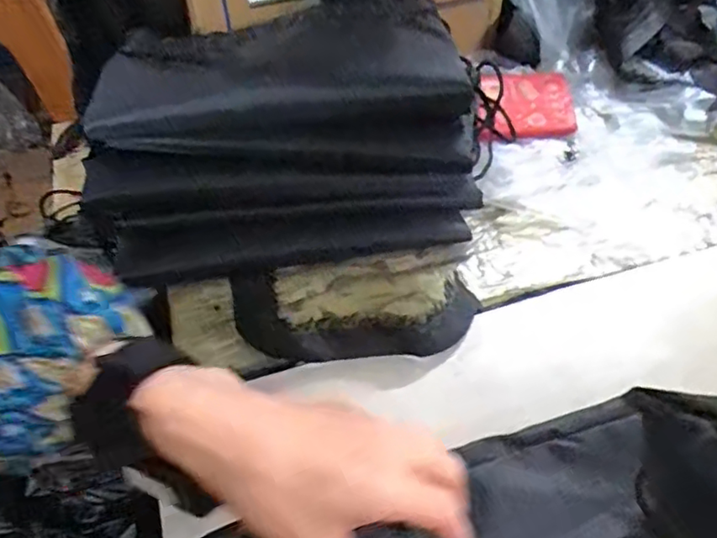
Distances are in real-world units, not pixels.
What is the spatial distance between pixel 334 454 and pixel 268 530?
1.81 inches

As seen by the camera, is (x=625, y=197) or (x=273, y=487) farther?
(x=625, y=197)

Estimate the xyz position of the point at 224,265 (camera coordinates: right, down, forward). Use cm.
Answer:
(-10.7, -0.3, 49.0)

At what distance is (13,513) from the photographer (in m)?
0.611

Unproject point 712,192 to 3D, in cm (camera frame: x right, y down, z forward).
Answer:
(31.6, -6.8, 53.5)

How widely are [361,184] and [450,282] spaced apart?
0.360ft

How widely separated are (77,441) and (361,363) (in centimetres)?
19.4

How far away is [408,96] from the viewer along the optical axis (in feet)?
1.501

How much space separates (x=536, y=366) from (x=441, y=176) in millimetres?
168

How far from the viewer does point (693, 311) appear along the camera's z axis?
1.437ft

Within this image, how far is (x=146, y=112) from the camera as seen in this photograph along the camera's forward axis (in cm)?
43.4

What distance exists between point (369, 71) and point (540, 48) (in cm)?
26.8

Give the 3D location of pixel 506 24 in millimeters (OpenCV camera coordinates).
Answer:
(153, -251, 634)

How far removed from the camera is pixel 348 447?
26.4 cm

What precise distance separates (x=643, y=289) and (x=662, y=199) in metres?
0.113

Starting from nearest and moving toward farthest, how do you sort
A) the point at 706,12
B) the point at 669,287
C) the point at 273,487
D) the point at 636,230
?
1. the point at 273,487
2. the point at 669,287
3. the point at 636,230
4. the point at 706,12

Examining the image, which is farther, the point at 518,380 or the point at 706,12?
the point at 706,12

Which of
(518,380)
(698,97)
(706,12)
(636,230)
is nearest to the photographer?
(518,380)

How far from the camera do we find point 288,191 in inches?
18.89

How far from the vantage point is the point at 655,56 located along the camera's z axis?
65.2cm

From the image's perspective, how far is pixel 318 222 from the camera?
19.22 inches

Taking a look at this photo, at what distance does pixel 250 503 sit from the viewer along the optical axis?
0.259m
